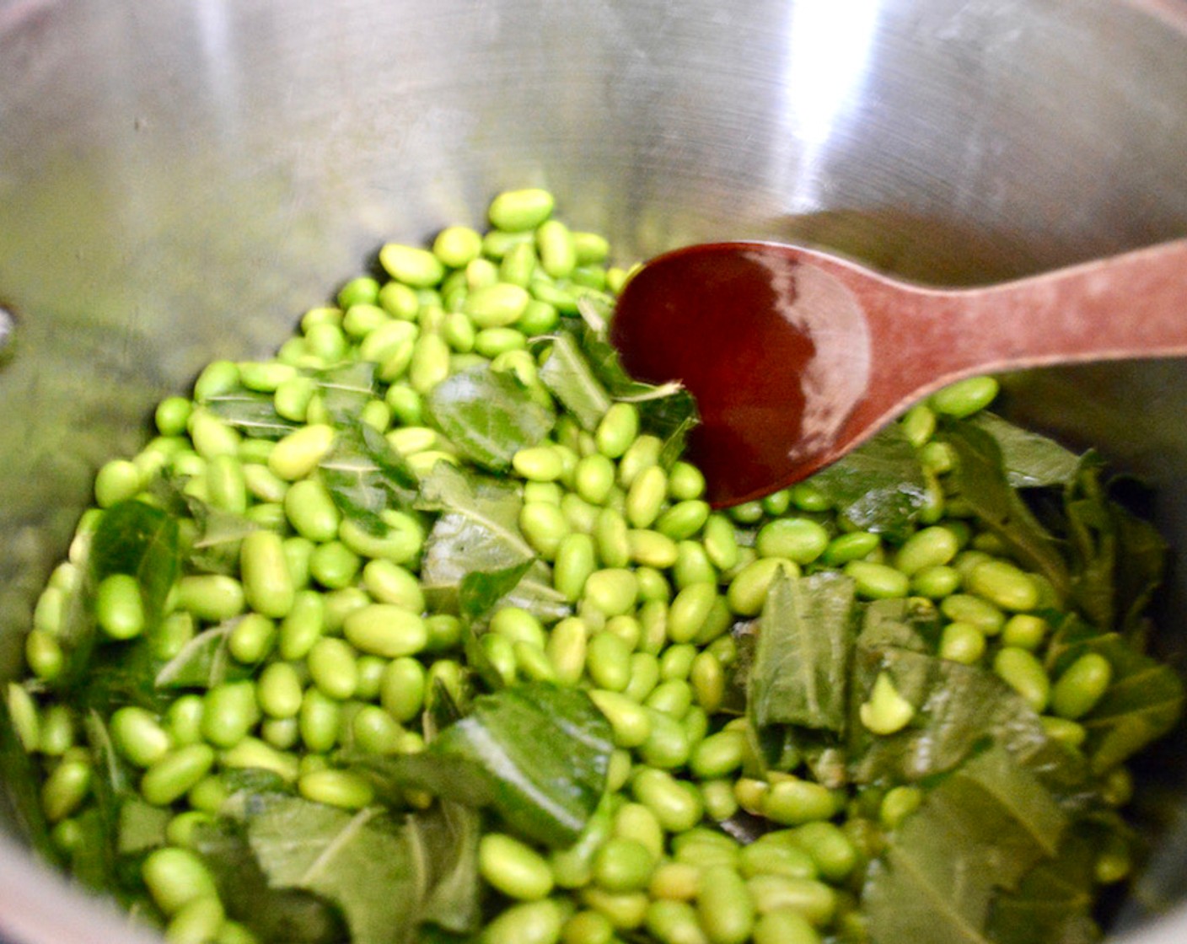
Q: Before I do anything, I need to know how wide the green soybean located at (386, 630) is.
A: 0.9 centimetres
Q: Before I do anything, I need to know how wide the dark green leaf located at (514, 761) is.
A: 2.3 centimetres
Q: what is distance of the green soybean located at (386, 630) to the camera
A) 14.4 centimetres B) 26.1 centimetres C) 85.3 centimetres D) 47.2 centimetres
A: B) 26.1 centimetres
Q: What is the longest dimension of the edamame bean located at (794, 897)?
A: 1.4 centimetres
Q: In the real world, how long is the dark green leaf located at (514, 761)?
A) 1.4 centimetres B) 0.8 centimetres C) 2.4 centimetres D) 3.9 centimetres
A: D) 3.9 centimetres
